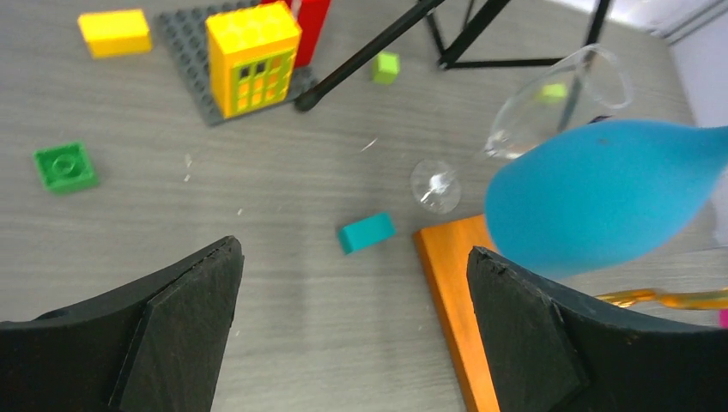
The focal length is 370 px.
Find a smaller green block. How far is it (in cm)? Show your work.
Location: (64, 165)
Edge pixels: (58, 146), (73, 192)
Span in pixels = √((73 - 58)² + (192 - 146)²) = 48 px
Physical span ≈ 3.7 cm
Depth = focal length × physical span / span in pixels = 370 × 3.7 / 48 = 28.5 cm
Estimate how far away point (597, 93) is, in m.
0.24
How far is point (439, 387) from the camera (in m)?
0.36
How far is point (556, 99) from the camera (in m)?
0.25
